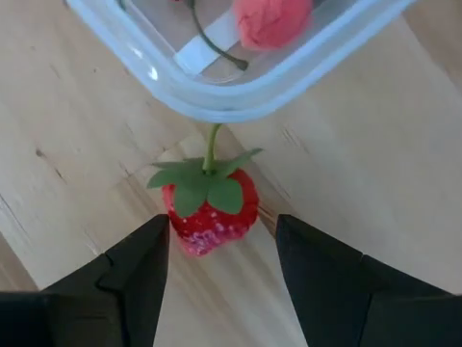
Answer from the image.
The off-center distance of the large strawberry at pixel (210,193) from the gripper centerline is 0.7 cm to the left.
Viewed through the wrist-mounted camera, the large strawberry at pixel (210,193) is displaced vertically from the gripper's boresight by 1.2 cm up.
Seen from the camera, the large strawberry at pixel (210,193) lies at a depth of 11.0 cm.
